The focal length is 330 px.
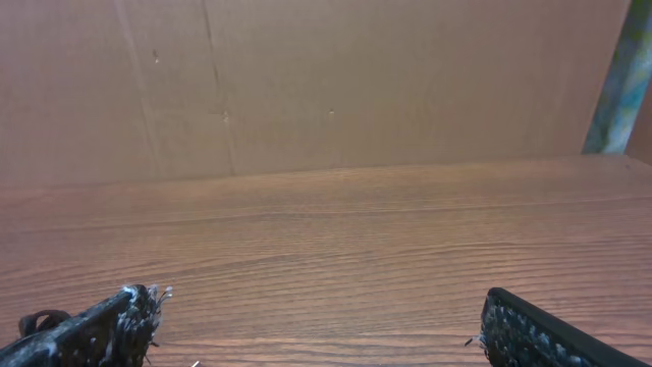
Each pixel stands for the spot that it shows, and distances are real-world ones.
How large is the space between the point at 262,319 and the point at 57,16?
58.6cm

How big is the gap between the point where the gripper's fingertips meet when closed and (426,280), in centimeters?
29.1

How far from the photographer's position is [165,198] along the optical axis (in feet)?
1.879

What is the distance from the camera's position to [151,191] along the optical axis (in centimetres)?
60.2

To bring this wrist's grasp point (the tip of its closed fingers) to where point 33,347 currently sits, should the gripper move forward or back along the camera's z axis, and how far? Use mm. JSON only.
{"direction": "back", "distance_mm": 36}

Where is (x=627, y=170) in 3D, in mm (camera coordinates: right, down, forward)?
(514, -18, 553)

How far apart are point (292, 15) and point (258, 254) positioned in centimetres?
37.8

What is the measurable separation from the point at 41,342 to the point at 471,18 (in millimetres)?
626

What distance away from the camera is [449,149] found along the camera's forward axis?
62.4cm

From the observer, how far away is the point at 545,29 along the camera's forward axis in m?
0.536

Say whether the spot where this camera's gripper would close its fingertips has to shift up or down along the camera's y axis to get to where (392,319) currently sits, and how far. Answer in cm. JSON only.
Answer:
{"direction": "down", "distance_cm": 9.6}

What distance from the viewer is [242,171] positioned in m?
0.644

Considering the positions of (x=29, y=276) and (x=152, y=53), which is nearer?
(x=29, y=276)

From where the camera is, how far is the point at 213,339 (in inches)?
11.99

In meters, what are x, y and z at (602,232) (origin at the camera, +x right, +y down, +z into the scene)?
(0.348, 0.064, 0.408)

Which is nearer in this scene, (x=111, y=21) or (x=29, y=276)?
(x=29, y=276)

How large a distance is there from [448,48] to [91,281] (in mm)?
615

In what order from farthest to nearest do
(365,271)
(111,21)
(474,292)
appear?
(111,21), (365,271), (474,292)

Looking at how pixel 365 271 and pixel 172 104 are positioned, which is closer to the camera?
pixel 365 271

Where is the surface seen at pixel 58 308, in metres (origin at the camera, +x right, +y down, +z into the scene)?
(-0.286, 0.137, 0.353)

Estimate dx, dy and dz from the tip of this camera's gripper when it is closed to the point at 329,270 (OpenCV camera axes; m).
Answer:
(0.008, 0.067, 0.284)

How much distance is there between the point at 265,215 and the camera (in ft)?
1.641

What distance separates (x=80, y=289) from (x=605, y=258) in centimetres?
59.8

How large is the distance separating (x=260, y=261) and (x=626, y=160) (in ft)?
2.181

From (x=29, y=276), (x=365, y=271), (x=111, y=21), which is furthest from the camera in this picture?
(x=111, y=21)

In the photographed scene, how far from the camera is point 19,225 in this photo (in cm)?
52.2

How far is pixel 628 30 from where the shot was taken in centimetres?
53.6
